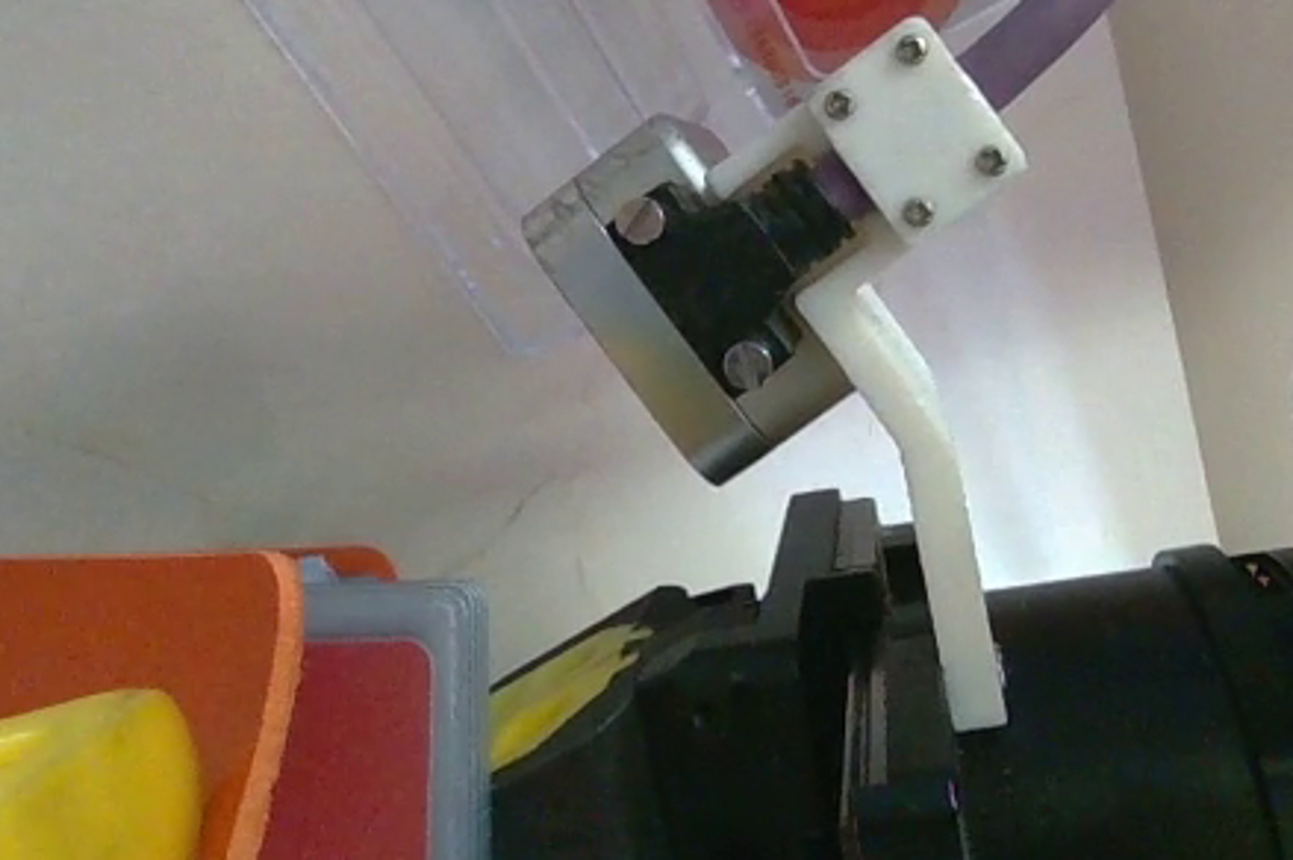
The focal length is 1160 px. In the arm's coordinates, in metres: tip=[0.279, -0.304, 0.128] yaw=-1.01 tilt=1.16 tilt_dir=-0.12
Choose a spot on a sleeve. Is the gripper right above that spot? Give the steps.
Sleeve: pixel (354, 805)
Spot straight below the gripper: (93, 747)
Gap right in the image ≈ -0.009 m, after correcting for the viewing angle (in raw pixels, the point is right of the landing spot)
Gap up in the image ≈ -0.005 m
Image right, in the arm's axes = (cos(yaw), sin(yaw)) = (cos(-1.01), sin(-1.01)) = (0.532, -0.847)
Image up, in the arm's axes = (-sin(yaw), cos(yaw)) = (0.847, 0.532)
Move = gap right · image right + gap up · image up = -0.009 · (0.532, -0.847) + (-0.005) · (0.847, 0.532) = (-0.009, 0.005) m
Target = tip + move = (0.279, -0.304) + (-0.009, 0.005) = (0.270, -0.299) m
Length of the move = √((-0.009)² + 0.005²) = 0.010 m
Lined up (within 0.02 m)? 0.010 < 0.02, so yes
